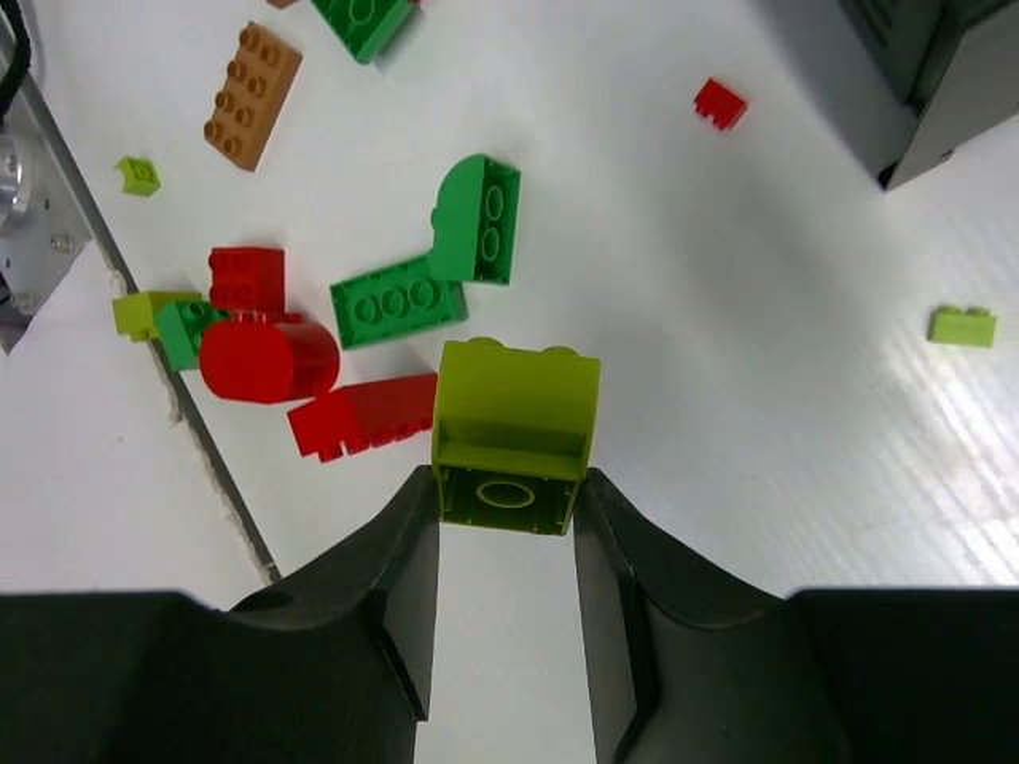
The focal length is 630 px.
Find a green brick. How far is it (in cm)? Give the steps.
Position in the image: (515, 409)
Opposite edges: (434, 426), (591, 445)
Span in pixels = sqrt((591 - 434)^2 + (445 - 426)^2) = 158 px
True span ≈ 3.1 cm
Depth = focal length * true span / span in pixels = 630 * 3.1 / 158 = 12.4 cm
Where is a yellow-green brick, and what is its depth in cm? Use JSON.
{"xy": [136, 311], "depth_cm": 32.6}
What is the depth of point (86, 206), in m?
0.38
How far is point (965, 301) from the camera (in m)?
0.20
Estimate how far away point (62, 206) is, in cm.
38.5
